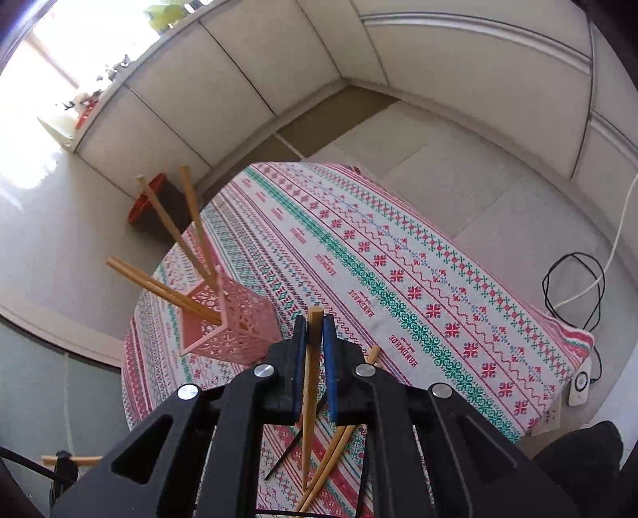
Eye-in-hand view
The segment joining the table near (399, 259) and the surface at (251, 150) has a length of one hundred ten centimetres.
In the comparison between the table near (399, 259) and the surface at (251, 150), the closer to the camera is the table near (399, 259).
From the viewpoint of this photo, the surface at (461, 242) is forty-nine centimetres away.
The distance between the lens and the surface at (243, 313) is twenty-four centimetres.
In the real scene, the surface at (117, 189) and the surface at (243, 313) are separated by one hundred sixteen centimetres, point to point.
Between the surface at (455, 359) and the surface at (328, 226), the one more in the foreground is the surface at (455, 359).
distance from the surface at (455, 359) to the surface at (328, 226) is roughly twenty-three centimetres
